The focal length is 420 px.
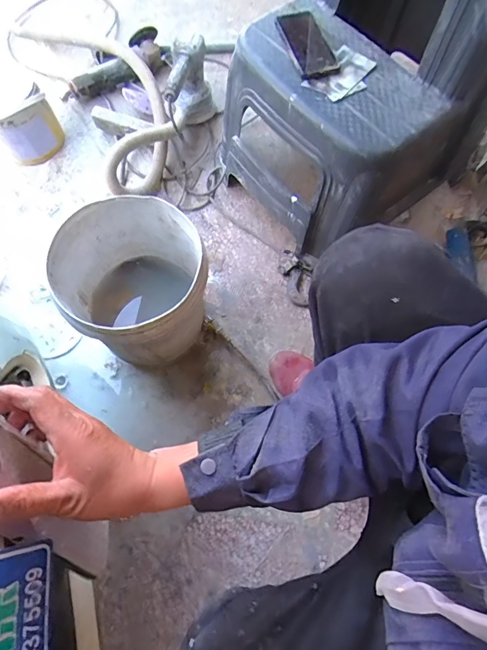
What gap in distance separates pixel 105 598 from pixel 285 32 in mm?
1095

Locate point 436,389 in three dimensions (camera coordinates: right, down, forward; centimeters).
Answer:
(15.4, 5.1, 33.2)

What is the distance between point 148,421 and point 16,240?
0.558m

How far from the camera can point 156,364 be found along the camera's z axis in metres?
0.870

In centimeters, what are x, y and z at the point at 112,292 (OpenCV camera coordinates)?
(-27.4, -6.8, 87.5)

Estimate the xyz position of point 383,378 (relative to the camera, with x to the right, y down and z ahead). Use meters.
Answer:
(0.120, 0.046, 0.357)

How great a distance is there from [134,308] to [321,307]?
52.0cm

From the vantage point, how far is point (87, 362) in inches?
35.43

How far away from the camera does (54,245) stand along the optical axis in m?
0.729

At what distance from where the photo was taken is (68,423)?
37.0 cm

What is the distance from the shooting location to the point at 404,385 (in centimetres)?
34.9

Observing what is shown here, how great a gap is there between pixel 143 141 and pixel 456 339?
864 millimetres

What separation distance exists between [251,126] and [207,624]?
110.5 centimetres

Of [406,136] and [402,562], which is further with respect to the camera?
[406,136]

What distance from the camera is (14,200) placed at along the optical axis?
41.08 inches

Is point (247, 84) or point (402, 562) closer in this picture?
point (402, 562)

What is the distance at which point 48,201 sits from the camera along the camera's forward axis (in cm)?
105.0

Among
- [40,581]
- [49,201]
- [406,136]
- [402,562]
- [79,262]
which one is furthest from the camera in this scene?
[49,201]

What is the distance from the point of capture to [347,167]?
29.36 inches

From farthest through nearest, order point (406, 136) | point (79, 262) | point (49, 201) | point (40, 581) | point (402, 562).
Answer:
point (49, 201)
point (79, 262)
point (406, 136)
point (40, 581)
point (402, 562)

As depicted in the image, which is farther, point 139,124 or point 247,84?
point 139,124

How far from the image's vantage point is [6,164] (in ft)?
3.445

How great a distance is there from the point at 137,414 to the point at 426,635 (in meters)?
0.672
